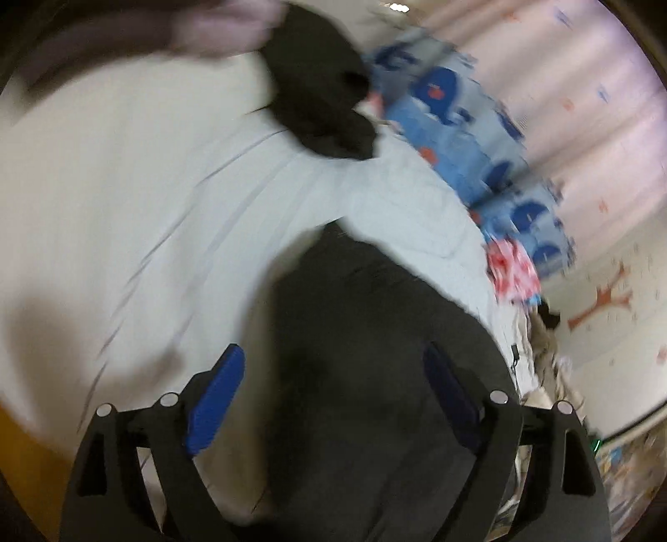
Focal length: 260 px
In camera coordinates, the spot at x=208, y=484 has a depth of 0.147 m.
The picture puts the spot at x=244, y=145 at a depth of 0.400 m.
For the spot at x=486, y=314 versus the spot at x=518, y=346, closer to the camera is the spot at x=486, y=314.
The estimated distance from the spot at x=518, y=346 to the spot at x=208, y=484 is 1.297 m.
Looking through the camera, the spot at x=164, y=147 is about 0.213 m away.
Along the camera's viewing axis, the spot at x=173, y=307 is 0.203 m out.
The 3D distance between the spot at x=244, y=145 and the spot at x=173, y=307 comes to 0.332 m.
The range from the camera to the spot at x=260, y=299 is 0.287 m.
